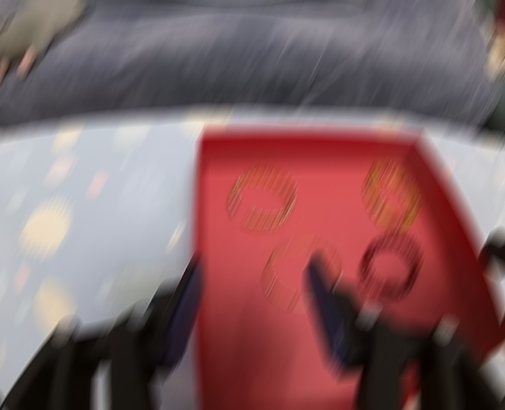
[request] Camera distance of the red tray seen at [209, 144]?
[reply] about 24.6 centimetres
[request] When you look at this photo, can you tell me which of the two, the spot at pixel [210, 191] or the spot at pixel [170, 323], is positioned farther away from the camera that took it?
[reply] the spot at pixel [210, 191]
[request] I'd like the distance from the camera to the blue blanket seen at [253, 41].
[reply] about 62.6 centimetres
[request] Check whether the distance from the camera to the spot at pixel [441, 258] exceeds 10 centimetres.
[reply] yes
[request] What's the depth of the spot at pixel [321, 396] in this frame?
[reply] about 15.5 centimetres
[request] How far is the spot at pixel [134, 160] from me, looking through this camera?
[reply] about 27.6 centimetres
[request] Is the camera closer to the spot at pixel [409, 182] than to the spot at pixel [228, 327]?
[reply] no
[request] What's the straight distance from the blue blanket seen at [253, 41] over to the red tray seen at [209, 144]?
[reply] about 53.9 centimetres
